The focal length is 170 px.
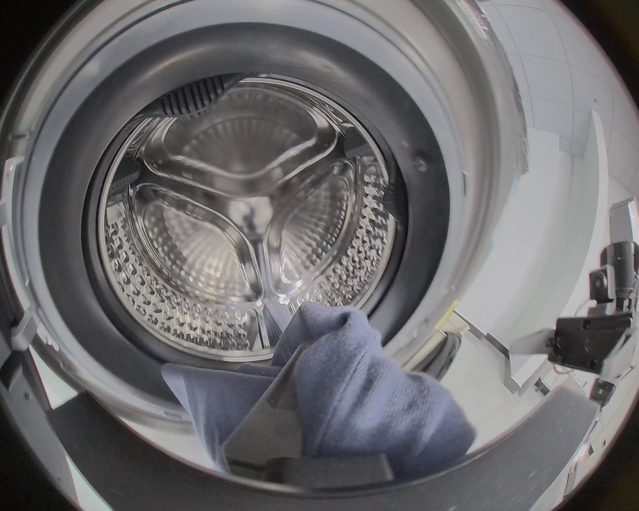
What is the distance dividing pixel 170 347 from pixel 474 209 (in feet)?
1.155

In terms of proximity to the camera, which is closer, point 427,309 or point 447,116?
point 447,116

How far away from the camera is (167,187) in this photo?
244mm

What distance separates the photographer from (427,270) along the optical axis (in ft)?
0.493

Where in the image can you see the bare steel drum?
(246, 220)

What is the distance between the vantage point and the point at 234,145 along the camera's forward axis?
0.262 meters

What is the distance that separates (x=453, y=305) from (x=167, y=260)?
52.0cm

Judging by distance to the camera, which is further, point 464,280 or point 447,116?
point 464,280

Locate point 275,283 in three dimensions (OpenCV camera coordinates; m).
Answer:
(-0.108, 0.070, 0.415)

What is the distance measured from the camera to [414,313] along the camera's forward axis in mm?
164

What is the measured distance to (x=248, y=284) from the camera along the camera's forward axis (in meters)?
0.392

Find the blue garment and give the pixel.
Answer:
(360, 393)

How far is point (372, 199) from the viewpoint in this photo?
0.358 m

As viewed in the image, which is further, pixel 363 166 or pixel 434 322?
pixel 363 166

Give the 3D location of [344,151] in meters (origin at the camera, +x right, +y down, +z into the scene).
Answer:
(0.054, -0.221, 0.333)

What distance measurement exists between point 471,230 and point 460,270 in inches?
2.13

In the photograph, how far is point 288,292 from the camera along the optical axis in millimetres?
446

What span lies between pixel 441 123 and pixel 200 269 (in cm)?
43.7

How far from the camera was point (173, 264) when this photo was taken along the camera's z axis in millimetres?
297
